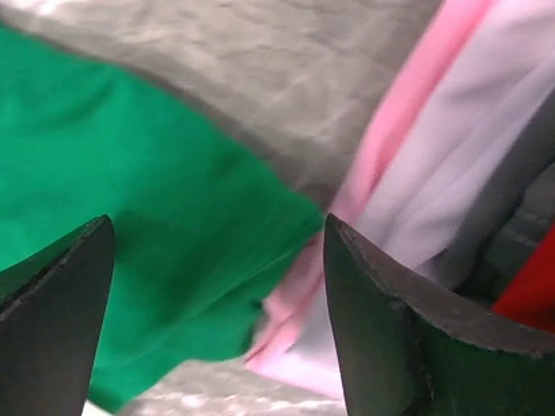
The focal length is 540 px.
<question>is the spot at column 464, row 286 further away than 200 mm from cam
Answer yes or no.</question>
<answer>no</answer>
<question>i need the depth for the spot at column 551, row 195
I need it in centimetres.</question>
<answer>12.9</answer>
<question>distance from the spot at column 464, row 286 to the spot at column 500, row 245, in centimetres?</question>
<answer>1.7</answer>
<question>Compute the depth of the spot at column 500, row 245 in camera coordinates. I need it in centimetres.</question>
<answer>13.9</answer>
